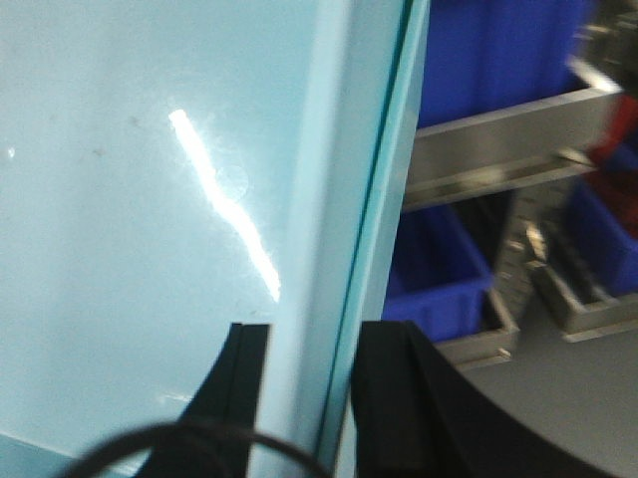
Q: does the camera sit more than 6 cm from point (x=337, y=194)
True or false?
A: true
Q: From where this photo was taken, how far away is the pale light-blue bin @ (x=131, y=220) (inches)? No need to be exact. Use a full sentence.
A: The z-distance from the camera to the pale light-blue bin @ (x=131, y=220) is 9 in.
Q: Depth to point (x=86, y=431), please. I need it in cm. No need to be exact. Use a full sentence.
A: The range from the camera to point (x=86, y=431) is 23 cm.
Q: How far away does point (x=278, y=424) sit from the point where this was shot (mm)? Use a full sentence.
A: The z-distance from the camera to point (x=278, y=424) is 85 mm.
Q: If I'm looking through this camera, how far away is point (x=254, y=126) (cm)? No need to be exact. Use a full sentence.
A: Point (x=254, y=126) is at a depth of 21 cm.
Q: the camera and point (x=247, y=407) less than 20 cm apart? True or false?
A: true
